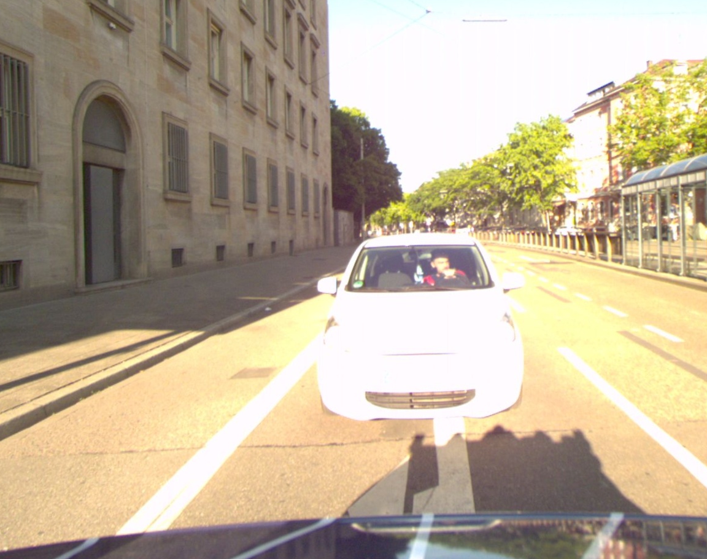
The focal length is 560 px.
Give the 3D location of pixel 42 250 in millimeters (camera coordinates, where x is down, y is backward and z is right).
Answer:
(-606, -11587, -5796)

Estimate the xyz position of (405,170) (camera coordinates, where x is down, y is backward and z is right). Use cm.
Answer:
(-1206, -6054, 607)

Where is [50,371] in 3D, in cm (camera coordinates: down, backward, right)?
(103, -713, -342)

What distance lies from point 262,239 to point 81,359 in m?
17.5

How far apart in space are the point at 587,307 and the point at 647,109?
112 feet

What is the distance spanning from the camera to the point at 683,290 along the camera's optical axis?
457 inches

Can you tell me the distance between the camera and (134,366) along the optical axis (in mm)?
7393

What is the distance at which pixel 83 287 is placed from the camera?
42.7ft

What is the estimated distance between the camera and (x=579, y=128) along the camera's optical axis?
64.6 metres

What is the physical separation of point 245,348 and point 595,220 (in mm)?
62064

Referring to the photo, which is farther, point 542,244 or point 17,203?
point 542,244

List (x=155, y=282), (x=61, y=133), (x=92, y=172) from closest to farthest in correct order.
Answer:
(x=61, y=133) → (x=92, y=172) → (x=155, y=282)

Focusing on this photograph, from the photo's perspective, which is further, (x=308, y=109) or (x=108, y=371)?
(x=308, y=109)

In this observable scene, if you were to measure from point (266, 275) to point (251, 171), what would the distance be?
19.6ft

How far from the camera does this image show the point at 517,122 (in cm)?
6437

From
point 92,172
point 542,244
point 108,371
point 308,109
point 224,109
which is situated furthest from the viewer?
point 308,109

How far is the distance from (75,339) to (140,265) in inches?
253

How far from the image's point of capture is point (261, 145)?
2484 cm

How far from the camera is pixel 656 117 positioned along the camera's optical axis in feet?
128

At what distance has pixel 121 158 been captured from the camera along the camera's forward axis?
14.6 meters

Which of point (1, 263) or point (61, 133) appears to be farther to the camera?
point (61, 133)

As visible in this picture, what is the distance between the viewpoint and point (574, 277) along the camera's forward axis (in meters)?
15.8

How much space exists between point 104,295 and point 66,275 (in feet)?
3.71
